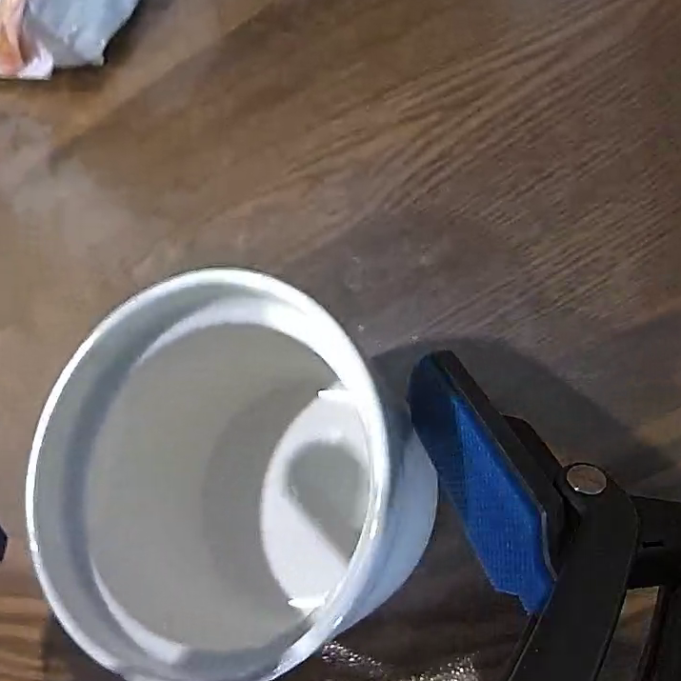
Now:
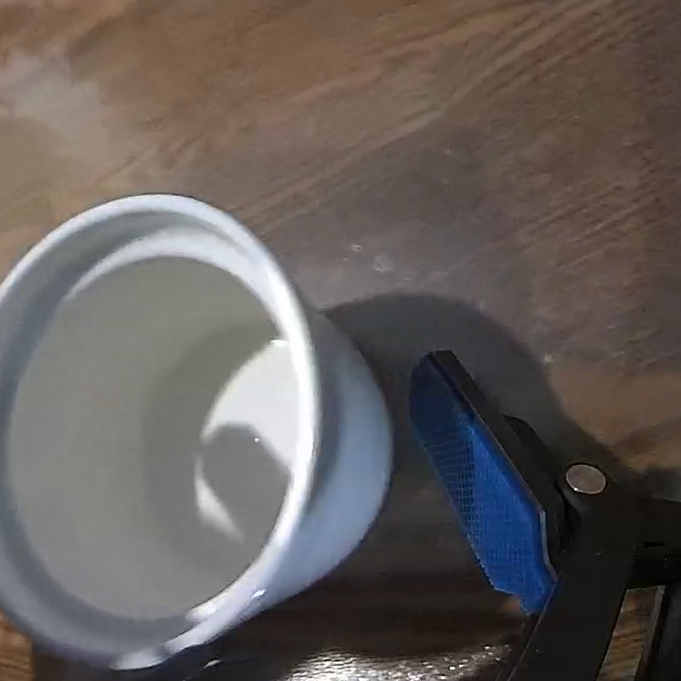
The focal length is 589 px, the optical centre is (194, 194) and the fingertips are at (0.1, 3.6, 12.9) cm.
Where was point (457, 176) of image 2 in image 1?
[365, 282]
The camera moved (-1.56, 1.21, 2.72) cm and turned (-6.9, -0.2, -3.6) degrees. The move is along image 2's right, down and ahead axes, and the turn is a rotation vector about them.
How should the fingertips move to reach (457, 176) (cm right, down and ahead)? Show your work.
Match in image 1: (365, 282)
Lens distortion: too large to triangulate
Depth by eye ≈ 14.0 cm
Right of the camera ≈ 6.7 cm
Down from the camera ≈ -0.5 cm
From the fingertips = (right, down, depth) − fingertips = (6.7, -0.5, 14.0) − (0.1, 3.6, 12.9) = (6.6, -4.1, 1.1) cm
Between the fingers? no
